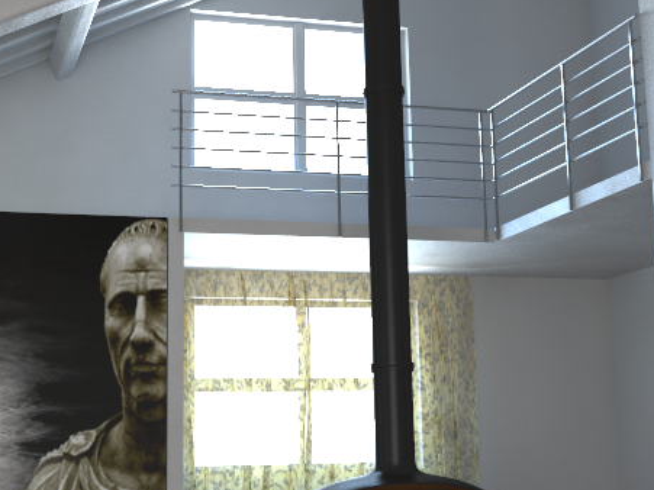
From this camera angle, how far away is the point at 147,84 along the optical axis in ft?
36.4

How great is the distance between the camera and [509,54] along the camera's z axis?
40.0ft

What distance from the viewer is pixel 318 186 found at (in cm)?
1139

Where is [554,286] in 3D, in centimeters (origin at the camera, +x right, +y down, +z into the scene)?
(211, 38, 1190)

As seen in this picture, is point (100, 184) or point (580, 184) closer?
point (100, 184)

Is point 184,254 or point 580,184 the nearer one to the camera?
point 184,254

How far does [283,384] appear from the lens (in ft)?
52.4

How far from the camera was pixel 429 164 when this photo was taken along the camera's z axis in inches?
462

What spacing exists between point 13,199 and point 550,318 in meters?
4.91

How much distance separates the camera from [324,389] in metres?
16.4

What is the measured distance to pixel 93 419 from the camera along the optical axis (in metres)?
8.83

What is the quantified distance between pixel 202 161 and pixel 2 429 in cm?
343

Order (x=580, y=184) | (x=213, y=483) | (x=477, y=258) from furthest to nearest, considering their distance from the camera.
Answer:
1. (x=213, y=483)
2. (x=580, y=184)
3. (x=477, y=258)

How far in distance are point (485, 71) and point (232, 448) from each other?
19.3 feet

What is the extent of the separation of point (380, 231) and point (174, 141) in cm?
411

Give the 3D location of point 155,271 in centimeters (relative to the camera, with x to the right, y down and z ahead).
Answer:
(-121, 19, 913)

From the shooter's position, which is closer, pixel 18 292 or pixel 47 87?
pixel 18 292

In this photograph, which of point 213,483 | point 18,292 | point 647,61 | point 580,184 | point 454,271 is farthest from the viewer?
point 213,483

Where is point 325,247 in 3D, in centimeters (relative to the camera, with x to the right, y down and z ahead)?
(-1, 2, 997)

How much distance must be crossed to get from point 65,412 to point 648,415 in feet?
17.2

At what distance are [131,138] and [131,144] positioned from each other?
0.16ft

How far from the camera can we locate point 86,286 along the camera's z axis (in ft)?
29.4

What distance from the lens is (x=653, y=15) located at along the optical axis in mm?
7792
